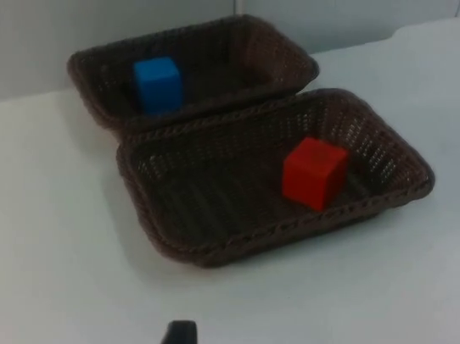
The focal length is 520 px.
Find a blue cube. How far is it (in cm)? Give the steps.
Pixel: (157, 83)
Edge pixels: (136, 90), (181, 82)
Apparent size = √((181 - 136)² + (90 - 82)²) = 46 px
Physical size ≈ 5.8 cm
Depth = focal length × physical size / apparent size = 520 × 5.8 / 46 = 65.6 cm
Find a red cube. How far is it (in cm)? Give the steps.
Pixel: (314, 173)
Edge pixels: (300, 202), (326, 142)
Apparent size = √((326 - 300)² + (202 - 142)²) = 65 px
Physical size ≈ 6.9 cm
Depth = focal length × physical size / apparent size = 520 × 6.9 / 65 = 55.2 cm
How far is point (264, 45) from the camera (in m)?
0.736
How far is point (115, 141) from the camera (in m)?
0.674
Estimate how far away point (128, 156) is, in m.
0.554
